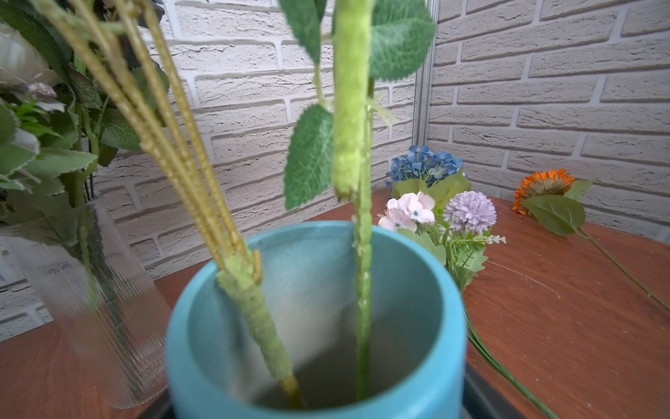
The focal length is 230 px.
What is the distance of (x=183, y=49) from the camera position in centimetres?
37.5

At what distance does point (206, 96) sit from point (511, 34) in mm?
630

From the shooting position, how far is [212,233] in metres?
0.065

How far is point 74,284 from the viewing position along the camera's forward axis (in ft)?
0.668

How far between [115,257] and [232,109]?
31.0cm

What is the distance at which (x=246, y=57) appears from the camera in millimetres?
424

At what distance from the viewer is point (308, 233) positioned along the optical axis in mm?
98

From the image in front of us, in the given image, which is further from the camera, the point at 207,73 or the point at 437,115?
the point at 437,115

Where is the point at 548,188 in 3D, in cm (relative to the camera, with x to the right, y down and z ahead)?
(44.1, -5.4, 47.2)

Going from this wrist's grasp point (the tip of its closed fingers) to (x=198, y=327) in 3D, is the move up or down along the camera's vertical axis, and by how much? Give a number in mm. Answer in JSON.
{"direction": "up", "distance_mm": 21}

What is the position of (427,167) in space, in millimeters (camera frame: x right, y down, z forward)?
(229, -108, 548)

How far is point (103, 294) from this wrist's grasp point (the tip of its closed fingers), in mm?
243

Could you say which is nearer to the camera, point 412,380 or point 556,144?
point 412,380

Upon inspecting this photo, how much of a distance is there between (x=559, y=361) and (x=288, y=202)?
342 millimetres

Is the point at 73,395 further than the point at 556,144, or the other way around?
the point at 556,144

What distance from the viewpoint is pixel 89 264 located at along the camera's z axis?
0.677 ft

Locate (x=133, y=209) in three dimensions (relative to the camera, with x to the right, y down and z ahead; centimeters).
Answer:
(-33.6, -1.1, 40.2)

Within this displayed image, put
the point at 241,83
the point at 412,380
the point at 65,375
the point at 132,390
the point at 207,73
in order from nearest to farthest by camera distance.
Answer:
the point at 412,380, the point at 132,390, the point at 65,375, the point at 207,73, the point at 241,83

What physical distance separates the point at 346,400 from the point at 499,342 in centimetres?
29.8

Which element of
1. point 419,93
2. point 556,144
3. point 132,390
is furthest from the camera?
point 419,93

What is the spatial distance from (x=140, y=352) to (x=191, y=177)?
0.918 ft

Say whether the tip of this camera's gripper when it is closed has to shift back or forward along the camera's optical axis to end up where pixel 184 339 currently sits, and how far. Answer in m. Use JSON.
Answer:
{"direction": "back", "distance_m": 0.038}

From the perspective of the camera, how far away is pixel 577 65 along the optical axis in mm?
436

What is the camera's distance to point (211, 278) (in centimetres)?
7.6

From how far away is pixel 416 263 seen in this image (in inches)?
3.22

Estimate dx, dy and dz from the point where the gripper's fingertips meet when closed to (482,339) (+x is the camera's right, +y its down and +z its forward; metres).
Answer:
(0.181, 0.085, 0.182)

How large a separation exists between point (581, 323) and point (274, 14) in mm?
637
